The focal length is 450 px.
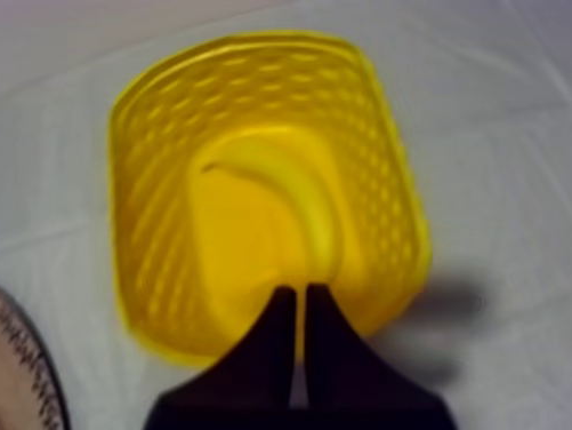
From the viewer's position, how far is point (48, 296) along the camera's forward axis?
0.350m

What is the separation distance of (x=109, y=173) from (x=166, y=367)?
157mm

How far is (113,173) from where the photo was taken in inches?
10.27

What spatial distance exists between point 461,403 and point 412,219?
6.18 inches

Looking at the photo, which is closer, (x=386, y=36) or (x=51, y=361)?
(x=51, y=361)

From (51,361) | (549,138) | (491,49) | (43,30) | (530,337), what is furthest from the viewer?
(43,30)

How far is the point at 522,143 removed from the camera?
14.12 inches

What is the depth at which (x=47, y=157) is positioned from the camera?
0.401 meters

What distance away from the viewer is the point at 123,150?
0.280 metres

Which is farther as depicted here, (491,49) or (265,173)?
(491,49)

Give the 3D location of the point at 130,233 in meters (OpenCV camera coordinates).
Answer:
(-0.095, 0.011, 0.260)

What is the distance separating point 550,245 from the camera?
1.061ft

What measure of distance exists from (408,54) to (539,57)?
14.8cm

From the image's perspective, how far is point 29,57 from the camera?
1.500 feet

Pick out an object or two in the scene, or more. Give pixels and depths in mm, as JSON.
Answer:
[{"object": "basket", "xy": [150, 172], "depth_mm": 309}, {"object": "banana", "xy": [292, 200], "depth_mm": 349}, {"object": "board", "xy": [2, 344], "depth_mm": 328}]

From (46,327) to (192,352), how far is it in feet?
0.630

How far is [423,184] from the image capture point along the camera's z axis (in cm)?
35.4

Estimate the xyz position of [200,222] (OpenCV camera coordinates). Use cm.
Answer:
(-6.8, 0.6, 35.0)
